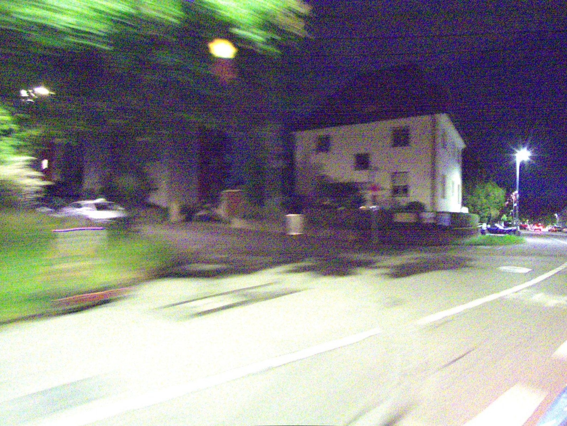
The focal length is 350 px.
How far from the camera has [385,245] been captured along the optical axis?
52.6 feet

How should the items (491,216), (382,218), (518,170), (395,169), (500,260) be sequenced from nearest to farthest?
(500,260) < (382,218) < (395,169) < (518,170) < (491,216)

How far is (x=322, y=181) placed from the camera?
24.1m

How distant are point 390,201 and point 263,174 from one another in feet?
26.5

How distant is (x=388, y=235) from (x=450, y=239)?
358 centimetres

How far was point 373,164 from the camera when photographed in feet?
71.8

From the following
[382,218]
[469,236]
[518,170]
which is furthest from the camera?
[518,170]

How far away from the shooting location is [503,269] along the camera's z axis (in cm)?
941

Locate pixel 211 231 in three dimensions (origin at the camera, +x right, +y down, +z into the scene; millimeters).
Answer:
(-4000, 1007, 19852)

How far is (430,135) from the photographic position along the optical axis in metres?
20.0

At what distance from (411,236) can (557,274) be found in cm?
823

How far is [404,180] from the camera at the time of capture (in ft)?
69.0

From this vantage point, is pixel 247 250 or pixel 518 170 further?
pixel 518 170

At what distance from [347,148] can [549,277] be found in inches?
618

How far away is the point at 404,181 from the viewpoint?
21.0 meters

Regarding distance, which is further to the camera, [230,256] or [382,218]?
[382,218]

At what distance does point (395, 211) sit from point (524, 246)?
264 inches

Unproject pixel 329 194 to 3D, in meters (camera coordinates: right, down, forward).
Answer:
(2.58, -0.99, 19.45)

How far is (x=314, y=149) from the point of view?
24.3m

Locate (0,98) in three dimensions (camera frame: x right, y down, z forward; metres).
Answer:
(-6.57, -2.55, 8.40)

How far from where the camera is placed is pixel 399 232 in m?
17.0

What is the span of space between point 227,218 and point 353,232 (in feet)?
49.6

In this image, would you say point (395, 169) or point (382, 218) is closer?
point (382, 218)
